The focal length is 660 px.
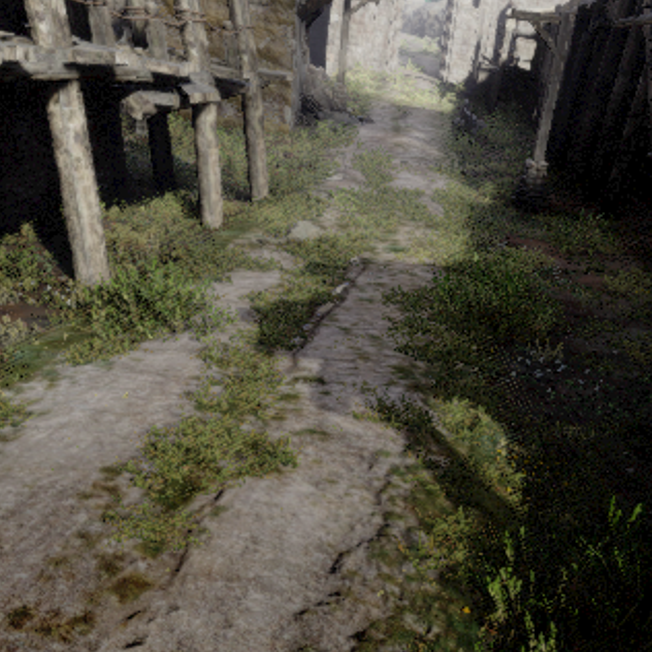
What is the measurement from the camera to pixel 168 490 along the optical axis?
4.96 m

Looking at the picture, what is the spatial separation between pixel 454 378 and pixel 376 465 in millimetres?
2225

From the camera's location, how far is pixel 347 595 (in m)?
3.93

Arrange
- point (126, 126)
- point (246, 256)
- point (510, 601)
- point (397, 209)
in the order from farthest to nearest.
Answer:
point (126, 126) → point (397, 209) → point (246, 256) → point (510, 601)

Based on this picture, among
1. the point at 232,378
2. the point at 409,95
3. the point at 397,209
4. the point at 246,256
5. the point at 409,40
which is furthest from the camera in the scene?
the point at 409,40

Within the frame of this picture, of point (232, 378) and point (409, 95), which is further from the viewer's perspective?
point (409, 95)

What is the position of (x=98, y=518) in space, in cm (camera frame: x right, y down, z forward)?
(-147, 130, 458)

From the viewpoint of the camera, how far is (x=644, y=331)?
380 inches

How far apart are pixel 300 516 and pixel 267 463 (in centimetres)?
71

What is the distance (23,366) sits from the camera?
732 cm

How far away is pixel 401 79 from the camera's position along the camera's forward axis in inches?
1683

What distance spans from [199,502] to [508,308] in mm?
5571

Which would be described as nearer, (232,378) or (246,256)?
(232,378)

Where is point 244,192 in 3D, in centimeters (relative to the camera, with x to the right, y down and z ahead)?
(-181, -310, 1684)

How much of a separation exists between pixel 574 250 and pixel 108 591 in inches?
489

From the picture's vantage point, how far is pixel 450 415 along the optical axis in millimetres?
6422

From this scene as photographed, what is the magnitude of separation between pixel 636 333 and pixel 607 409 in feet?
9.97

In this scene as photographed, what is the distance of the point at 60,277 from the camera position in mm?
9991

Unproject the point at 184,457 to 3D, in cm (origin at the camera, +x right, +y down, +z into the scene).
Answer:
(-106, 105, 532)

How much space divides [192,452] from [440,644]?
2.58 meters

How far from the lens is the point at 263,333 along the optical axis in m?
7.81

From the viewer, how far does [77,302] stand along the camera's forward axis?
28.9ft
